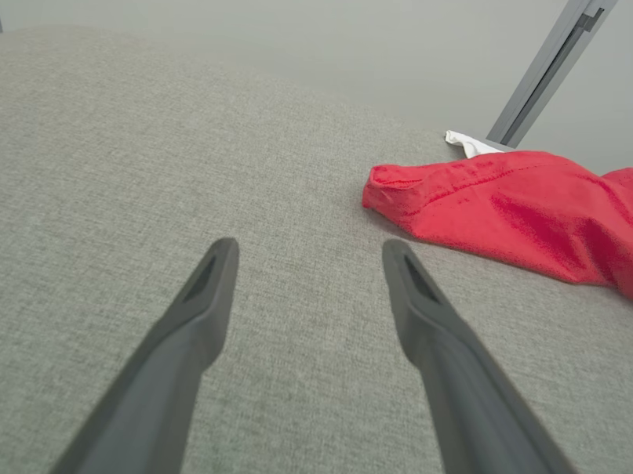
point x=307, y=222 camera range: 213 mm
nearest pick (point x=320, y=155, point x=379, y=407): point x=379, y=407
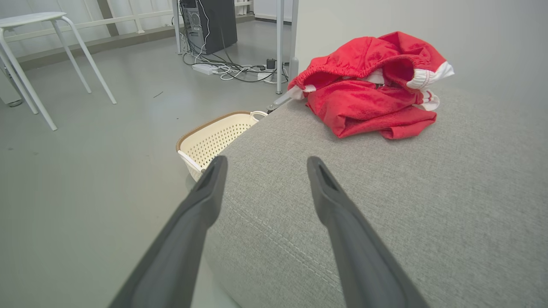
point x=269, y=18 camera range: 2953 mm
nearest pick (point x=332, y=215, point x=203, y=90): point x=332, y=215
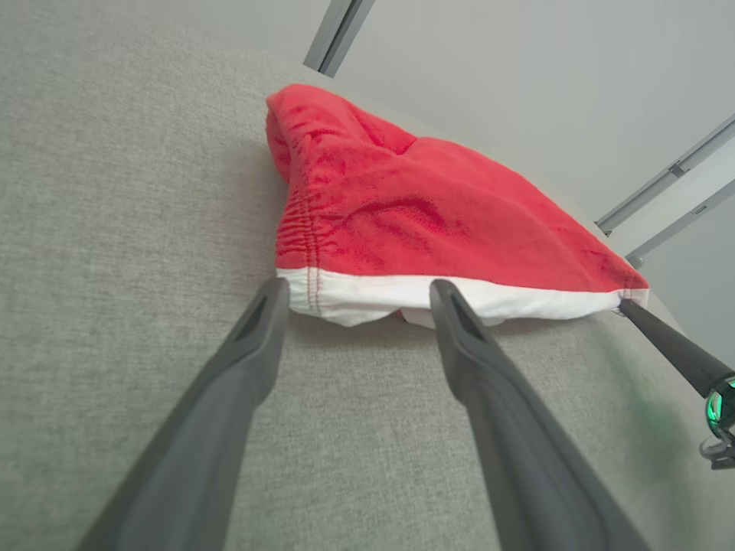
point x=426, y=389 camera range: 180 mm
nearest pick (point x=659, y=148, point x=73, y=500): point x=73, y=500
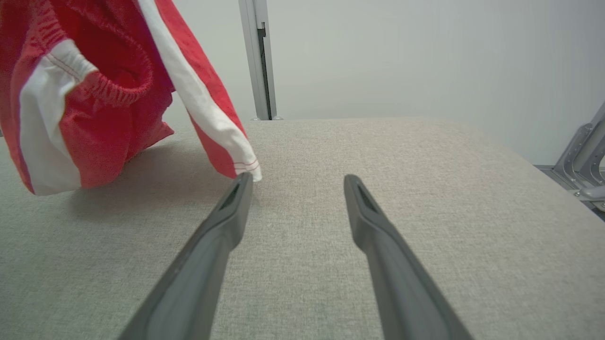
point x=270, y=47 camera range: 620 mm
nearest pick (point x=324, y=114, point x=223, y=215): point x=223, y=215
